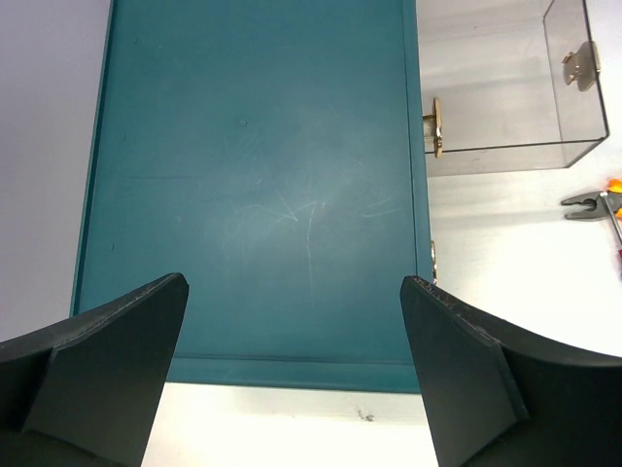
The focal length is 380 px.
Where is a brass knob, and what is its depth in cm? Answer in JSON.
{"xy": [581, 66], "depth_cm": 31.7}
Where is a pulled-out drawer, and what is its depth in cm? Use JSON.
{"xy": [506, 88], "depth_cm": 44.7}
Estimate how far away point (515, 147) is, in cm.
29.6
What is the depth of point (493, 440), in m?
0.078
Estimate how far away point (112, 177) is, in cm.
26.8
